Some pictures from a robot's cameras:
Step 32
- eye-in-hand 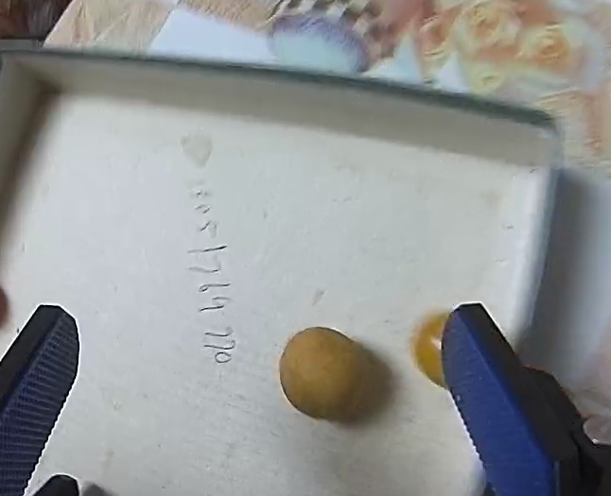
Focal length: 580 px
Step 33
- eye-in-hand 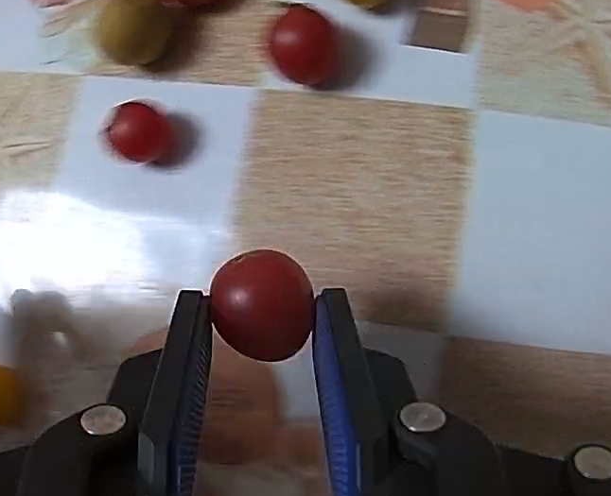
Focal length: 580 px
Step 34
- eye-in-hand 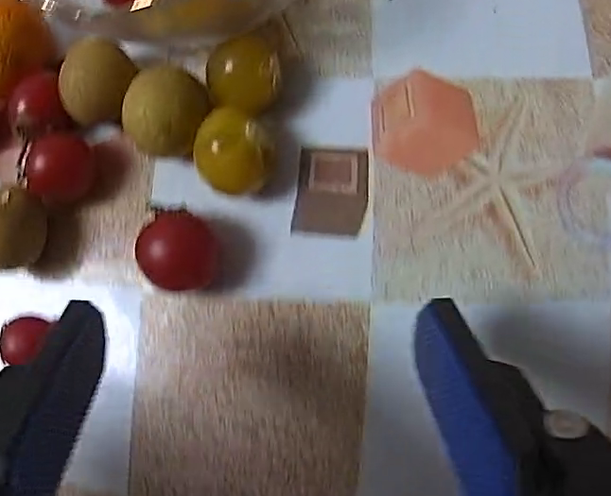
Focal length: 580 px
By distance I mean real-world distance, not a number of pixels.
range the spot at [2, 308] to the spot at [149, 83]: 0.092 m
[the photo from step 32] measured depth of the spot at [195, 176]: 0.201 m
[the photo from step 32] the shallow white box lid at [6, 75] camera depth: 0.211 m
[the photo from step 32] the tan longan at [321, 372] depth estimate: 0.156 m
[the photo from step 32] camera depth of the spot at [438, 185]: 0.179 m
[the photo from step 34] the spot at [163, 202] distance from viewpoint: 0.170 m
